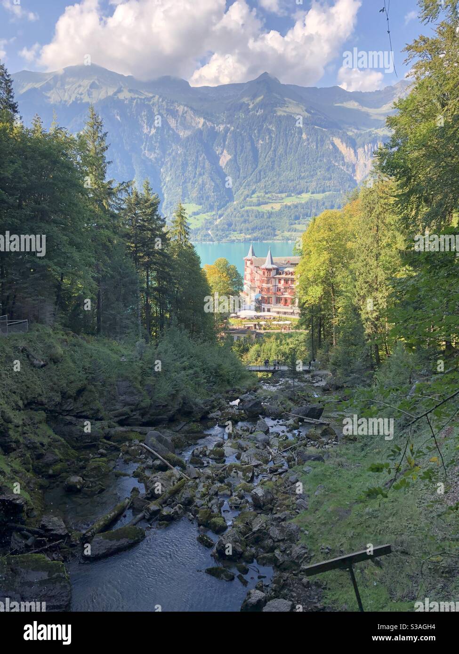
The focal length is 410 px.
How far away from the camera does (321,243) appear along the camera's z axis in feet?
127

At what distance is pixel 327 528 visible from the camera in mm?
12508

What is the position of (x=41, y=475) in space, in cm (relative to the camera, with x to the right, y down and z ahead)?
(-779, 616, 1702)

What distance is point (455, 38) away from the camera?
1680 cm

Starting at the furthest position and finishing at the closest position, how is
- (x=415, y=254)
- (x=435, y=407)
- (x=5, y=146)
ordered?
(x=5, y=146)
(x=415, y=254)
(x=435, y=407)

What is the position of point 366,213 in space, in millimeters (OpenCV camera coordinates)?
(10276, -8463, 30656)

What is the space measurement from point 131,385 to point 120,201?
18.4m

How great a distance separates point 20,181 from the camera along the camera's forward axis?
22.3 m

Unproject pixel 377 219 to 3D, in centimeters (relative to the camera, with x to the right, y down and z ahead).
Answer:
(1063, -777, 2950)

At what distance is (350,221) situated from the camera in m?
42.8

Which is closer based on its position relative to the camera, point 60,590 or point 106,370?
point 60,590

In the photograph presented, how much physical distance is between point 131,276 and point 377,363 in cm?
2020

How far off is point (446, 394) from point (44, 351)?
1931 centimetres

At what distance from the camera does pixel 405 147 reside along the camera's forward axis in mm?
18031

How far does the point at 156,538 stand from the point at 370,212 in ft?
85.9

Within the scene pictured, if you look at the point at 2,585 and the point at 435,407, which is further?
the point at 2,585

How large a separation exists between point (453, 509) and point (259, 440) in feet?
54.8

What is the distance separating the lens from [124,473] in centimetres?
1792

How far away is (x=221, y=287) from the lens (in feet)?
222

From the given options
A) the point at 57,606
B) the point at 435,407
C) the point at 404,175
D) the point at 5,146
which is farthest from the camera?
the point at 5,146

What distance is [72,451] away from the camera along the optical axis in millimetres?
19188

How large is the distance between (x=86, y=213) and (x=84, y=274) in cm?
409

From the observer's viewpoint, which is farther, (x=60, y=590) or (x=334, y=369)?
(x=334, y=369)
